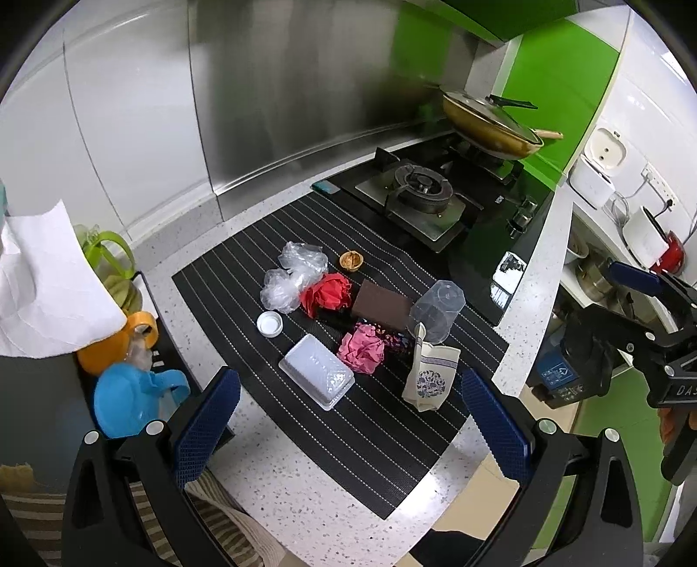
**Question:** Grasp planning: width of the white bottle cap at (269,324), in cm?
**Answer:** Roughly 3.5 centimeters.

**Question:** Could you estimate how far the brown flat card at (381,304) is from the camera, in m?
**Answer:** Roughly 0.334 meters.

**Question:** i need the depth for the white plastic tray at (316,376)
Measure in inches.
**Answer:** Roughly 10.4 inches.

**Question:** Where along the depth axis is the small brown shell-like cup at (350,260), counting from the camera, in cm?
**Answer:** Roughly 39.2 centimeters.

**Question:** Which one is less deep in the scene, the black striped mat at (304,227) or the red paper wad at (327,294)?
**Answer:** The red paper wad.

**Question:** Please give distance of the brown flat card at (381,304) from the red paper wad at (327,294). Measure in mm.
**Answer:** Roughly 70 millimeters.

